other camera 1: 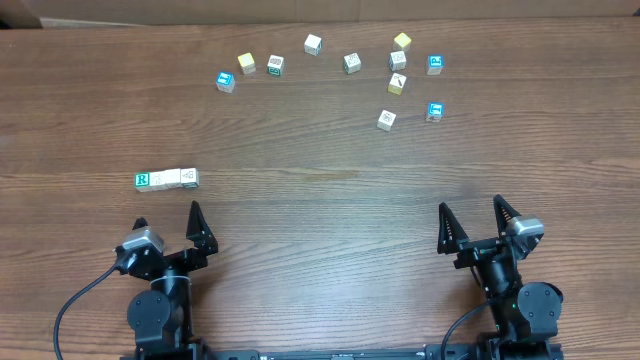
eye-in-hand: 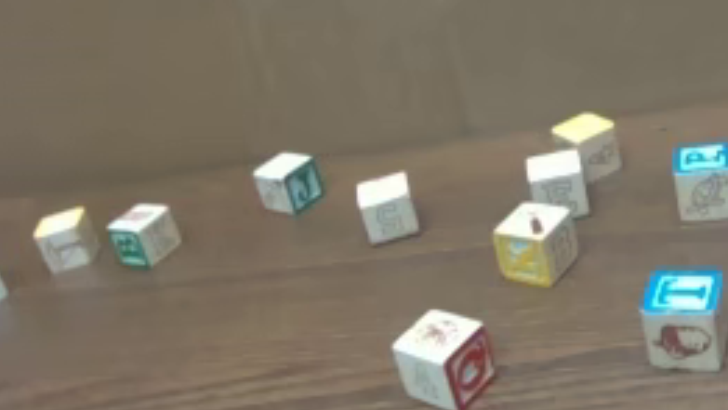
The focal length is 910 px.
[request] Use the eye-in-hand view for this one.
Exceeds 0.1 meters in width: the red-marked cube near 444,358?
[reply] no
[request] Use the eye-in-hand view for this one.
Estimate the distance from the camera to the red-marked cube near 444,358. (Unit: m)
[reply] 0.378 meters
